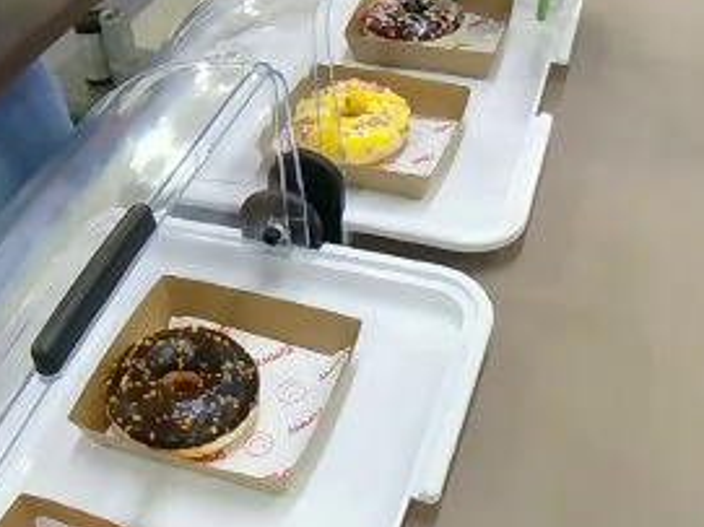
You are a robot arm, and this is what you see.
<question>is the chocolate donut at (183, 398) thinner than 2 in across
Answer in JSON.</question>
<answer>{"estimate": false}</answer>
